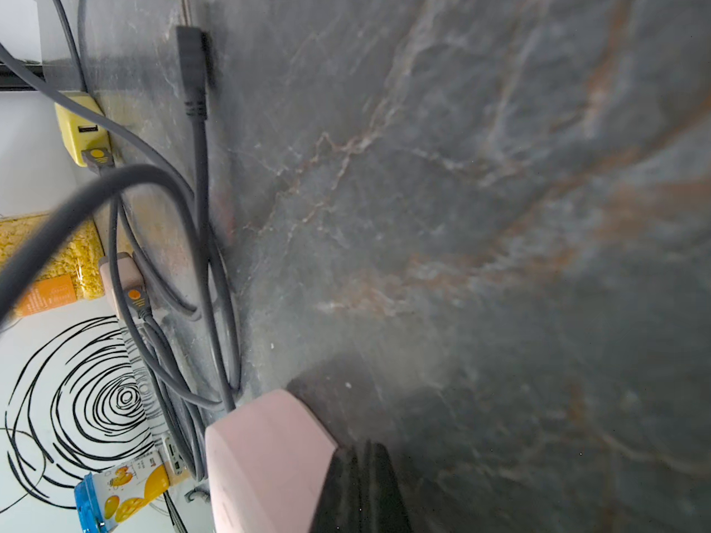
Is the point at 571,44 more distant from the camera than 1.9 cm? -> yes
The point at 287,414 or the point at 348,523: which one is nearer the camera? -> the point at 348,523
The point at 464,397 or the point at 236,426, which one's closer? -> Pretty sure it's the point at 464,397.
